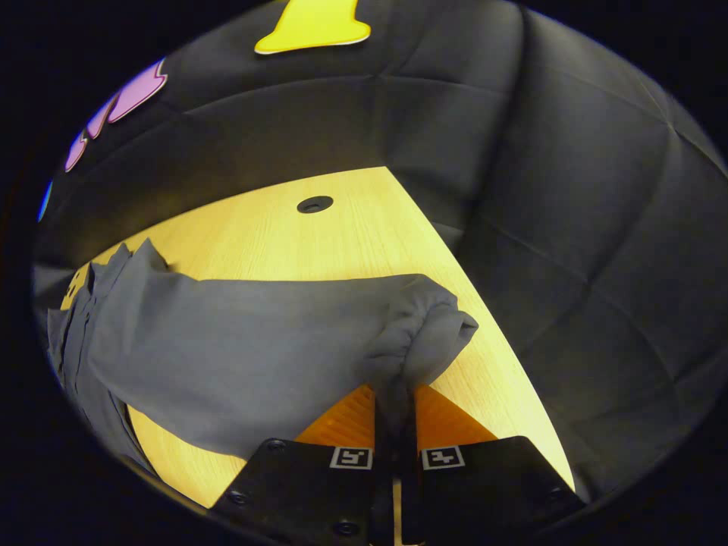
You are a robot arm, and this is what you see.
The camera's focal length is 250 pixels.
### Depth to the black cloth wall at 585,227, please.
approx. 23.4cm

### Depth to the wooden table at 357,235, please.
approx. 25.7cm

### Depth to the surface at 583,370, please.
approx. 25.8cm

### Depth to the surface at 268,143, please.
approx. 33.2cm

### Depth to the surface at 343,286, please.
approx. 19.8cm

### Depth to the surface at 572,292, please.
approx. 28.0cm

